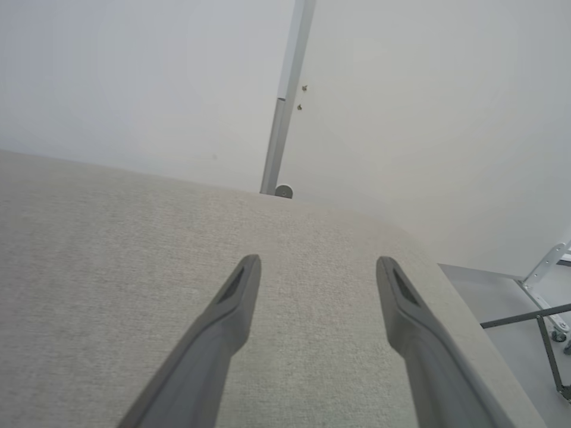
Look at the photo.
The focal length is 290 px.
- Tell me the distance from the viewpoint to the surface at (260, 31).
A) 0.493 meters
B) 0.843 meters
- A)
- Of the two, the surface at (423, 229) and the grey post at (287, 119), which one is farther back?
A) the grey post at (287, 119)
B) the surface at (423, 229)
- B)
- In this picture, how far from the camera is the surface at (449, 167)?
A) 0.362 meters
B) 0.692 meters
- B)
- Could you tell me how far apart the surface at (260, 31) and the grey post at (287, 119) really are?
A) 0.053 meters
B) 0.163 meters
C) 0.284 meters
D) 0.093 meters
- B)
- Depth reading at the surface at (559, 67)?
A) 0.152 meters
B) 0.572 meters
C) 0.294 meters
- B)
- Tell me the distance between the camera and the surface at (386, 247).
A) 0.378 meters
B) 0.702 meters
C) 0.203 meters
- A)
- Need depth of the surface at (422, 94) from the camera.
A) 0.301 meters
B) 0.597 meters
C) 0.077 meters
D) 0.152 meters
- B)
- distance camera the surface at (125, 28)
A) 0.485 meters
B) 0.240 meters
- A)
